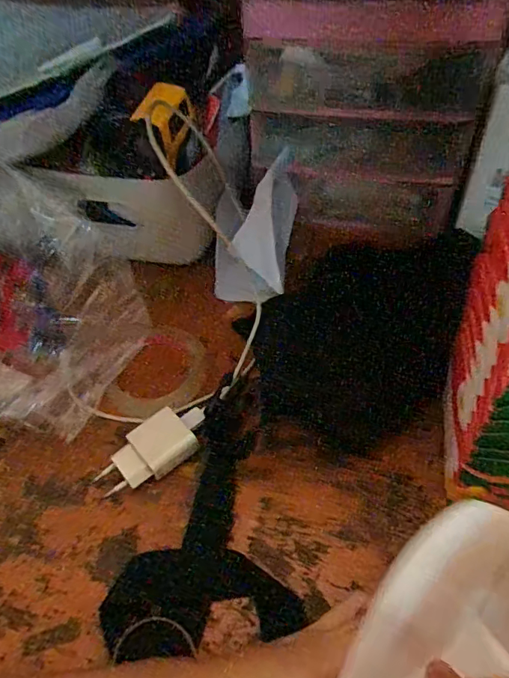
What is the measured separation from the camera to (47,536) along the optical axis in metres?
0.342

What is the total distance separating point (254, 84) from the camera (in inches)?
18.29

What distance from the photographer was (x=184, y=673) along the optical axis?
0.907 feet

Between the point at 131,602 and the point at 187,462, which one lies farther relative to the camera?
the point at 187,462

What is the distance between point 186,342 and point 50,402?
132 millimetres

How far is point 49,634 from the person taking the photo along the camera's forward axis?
0.297m

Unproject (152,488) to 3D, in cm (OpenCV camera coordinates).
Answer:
(-7.7, 11.2, 34.9)

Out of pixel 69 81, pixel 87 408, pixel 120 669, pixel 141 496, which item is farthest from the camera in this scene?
pixel 69 81

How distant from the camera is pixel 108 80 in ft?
1.474

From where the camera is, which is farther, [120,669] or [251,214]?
[251,214]

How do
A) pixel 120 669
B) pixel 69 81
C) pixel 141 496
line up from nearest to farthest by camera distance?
1. pixel 120 669
2. pixel 141 496
3. pixel 69 81

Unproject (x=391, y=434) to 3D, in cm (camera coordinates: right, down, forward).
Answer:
(11.7, 8.2, 39.7)

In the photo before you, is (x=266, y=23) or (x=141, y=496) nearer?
(x=141, y=496)

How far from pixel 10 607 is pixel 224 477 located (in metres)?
0.164

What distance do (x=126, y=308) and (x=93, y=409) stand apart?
0.096 metres

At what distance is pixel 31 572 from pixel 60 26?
0.451 m

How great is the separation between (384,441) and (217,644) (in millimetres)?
199

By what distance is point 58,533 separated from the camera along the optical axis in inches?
13.52

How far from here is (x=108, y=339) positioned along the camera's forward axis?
1.319ft

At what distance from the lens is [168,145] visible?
42.0 centimetres

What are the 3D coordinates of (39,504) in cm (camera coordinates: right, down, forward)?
(-16.8, 12.9, 36.2)

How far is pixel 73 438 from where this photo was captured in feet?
1.251

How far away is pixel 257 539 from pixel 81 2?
18.85 inches
